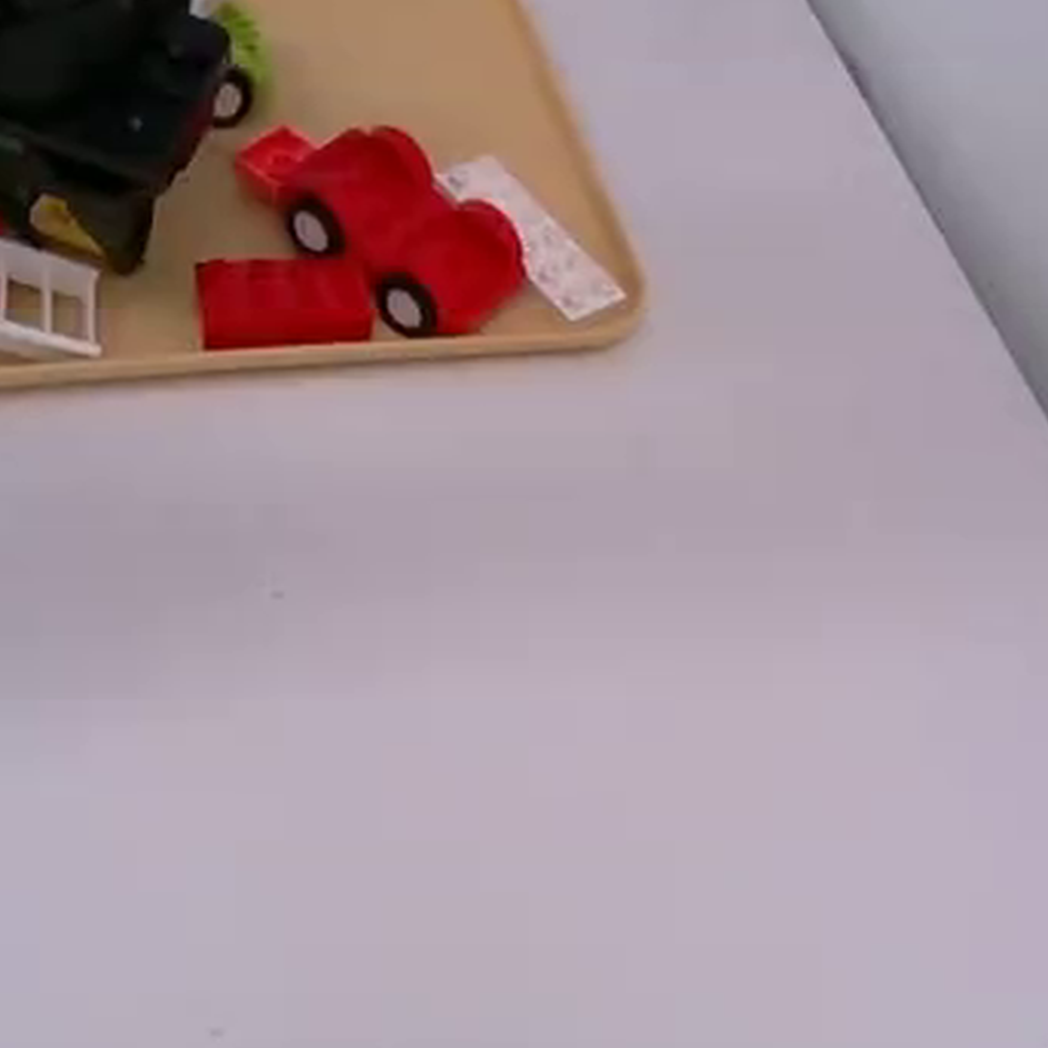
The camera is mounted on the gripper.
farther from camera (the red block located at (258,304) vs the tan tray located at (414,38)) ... the tan tray
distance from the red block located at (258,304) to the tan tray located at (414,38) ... 22 centimeters
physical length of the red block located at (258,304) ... 6 centimeters
